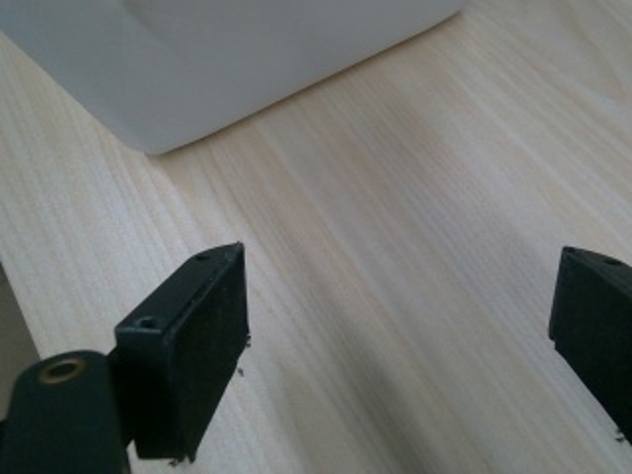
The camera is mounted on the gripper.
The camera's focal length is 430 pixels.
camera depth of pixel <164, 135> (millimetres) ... 164
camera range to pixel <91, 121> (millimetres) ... 192
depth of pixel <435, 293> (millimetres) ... 150
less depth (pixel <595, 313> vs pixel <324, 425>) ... pixel <595, 313>
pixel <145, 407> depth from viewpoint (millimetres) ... 69
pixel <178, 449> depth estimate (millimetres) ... 71
